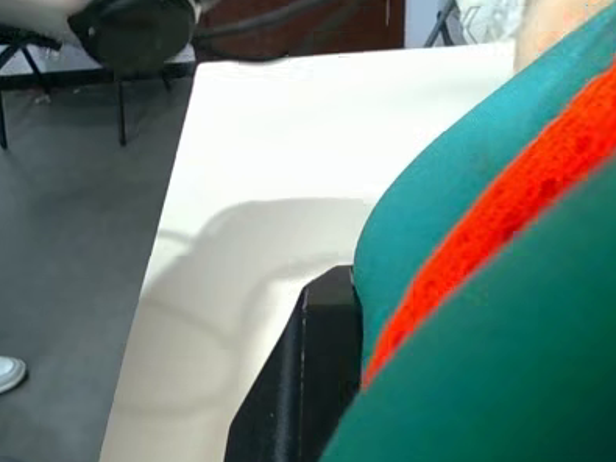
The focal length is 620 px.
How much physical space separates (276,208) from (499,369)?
0.385 metres

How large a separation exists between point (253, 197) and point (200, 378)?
0.164m

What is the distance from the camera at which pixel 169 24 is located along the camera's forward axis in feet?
1.077

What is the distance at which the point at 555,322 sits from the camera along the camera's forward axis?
0.046 metres

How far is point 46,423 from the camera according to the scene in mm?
1093

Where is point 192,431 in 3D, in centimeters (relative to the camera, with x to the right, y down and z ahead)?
(-5.4, 9.5, 29.2)

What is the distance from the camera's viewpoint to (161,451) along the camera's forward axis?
28.5 centimetres

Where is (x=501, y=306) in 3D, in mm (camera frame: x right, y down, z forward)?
(16, 6, 50)

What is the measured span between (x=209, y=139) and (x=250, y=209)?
0.121 metres

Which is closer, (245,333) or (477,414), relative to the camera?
(477,414)

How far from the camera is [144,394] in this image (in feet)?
1.021

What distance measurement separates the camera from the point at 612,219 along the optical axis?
1.76 inches

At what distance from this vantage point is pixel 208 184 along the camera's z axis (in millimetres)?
467

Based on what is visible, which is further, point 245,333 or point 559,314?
point 245,333

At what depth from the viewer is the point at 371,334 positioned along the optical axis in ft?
0.231

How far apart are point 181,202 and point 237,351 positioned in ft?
0.523

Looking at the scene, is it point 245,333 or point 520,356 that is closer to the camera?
point 520,356
